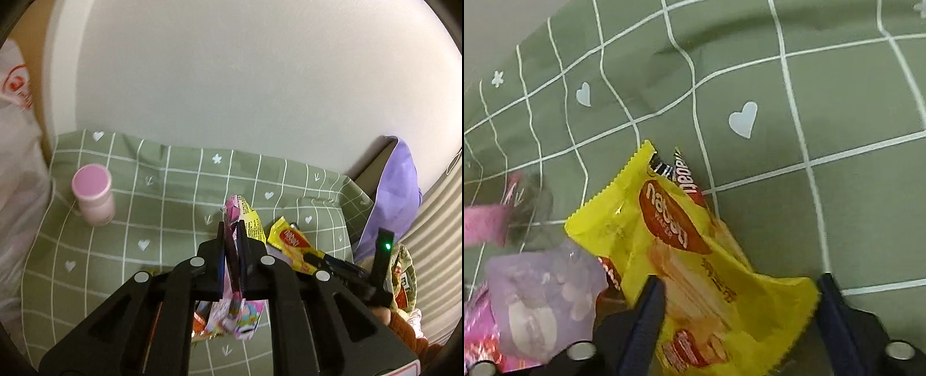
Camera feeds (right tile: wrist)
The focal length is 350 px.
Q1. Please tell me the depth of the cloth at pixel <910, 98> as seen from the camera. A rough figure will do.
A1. 11 cm, roughly.

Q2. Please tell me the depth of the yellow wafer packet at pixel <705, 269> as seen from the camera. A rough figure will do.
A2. 13 cm, roughly.

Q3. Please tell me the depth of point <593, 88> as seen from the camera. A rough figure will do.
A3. 19 cm, roughly.

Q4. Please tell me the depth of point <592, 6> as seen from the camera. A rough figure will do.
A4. 17 cm, roughly.

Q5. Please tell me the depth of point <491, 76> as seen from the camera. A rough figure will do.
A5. 24 cm, roughly.

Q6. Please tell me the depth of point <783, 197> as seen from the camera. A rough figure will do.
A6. 14 cm, roughly.

